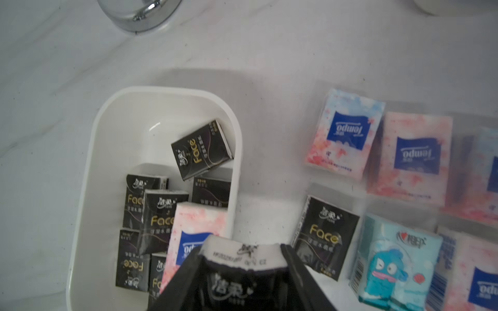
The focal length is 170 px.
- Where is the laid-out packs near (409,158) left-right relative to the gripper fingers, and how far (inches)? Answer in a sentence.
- For the fingers to line up with the laid-out packs near (409,158), the hand should shift 5.8 in right.
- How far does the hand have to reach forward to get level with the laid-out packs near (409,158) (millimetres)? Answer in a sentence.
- The axial distance from the jaws to the laid-out packs near (409,158) is 77 mm.
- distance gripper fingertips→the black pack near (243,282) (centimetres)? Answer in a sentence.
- The black pack near (243,282) lies roughly 2.9 cm from the fingertips.
